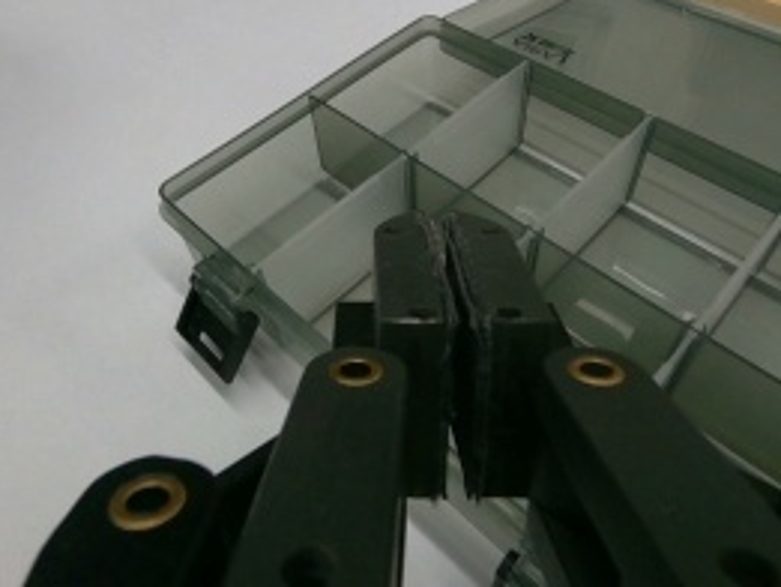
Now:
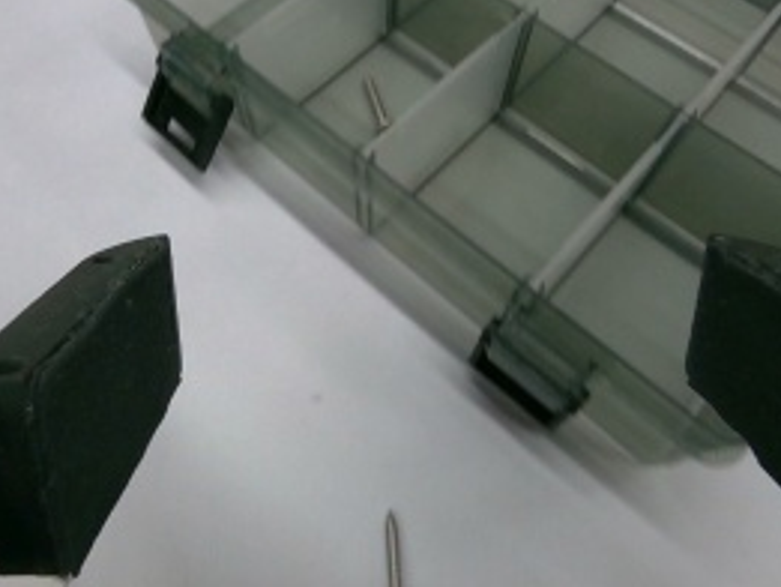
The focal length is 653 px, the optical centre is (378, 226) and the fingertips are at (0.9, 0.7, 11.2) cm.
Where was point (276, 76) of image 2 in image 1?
[296, 294]
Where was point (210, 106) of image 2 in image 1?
[237, 322]
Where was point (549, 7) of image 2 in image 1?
[555, 222]
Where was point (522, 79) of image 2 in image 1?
[537, 284]
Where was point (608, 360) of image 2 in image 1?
out of view
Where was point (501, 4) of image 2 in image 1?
[508, 221]
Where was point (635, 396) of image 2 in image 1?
out of view
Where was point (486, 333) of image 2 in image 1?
[502, 567]
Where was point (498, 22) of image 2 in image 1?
[508, 236]
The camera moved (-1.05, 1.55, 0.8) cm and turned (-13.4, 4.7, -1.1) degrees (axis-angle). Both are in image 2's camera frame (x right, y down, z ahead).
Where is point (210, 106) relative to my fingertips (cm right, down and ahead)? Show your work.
Same point in image 1: (237, 322)
Lens distortion: small
With the camera's turn undone = (237, 322) rotated by (13.4, -4.7, 1.1) degrees = (180, 165)
Shift in y = 165 - 106 = 59 px
Pixels from centre = 165 - 226 = -61 px
Depth = (focal length * move down - pixels from centre * move ahead) / shift = (653 * 1.55 - (-61) * 0.8) / 59 = (1012.15 - (-48.8)) / 59 = 1060.95 / 59 = 18.0 cm
Right of the camera = (x - centre x) * depth / focal length = (210 - 378) * 18.0 / 653 = -4.6 cm
Down from the camera = (y - centre y) * depth / focal length = (106 - 226) * 18.0 / 653 = -3.3 cm
Offset = (right, down, depth) - fingertips = (-4.6, -3.3, 18.0) - (0.9, 0.7, 11.2) = (-5.5, -4.0, 6.8) cm
Between the fingers? no
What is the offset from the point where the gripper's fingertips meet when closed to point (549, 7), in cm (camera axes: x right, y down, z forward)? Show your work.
Same point in image 1: (555, 222)
Lens distortion: small
With the camera's turn undone = (555, 222) rotated by (13.4, -4.7, 1.1) degrees = (504, 71)
Shift in y = 71 - 7 = 64 px
Pixels from centre = 71 - 226 = -155 px
Depth = (focal length * move down - pixels from centre * move ahead) / shift = (653 * 1.55 - (-155) * 0.8) / 64 = (1012.15 - (-124)) / 64 = 1136.15 / 64 = 17.8 cm
Right of the camera = (x - centre x) * depth / focal length = (549 - 378) * 17.8 / 653 = 4.7 cm
Down from the camera = (y - centre y) * depth / focal length = (7 - 226) * 17.8 / 653 = -6.0 cm
Offset = (right, down, depth) - fingertips = (4.7, -6.0, 17.8) - (0.9, 0.7, 11.2) = (3.8, -6.7, 6.6) cm
Between the fingers? no
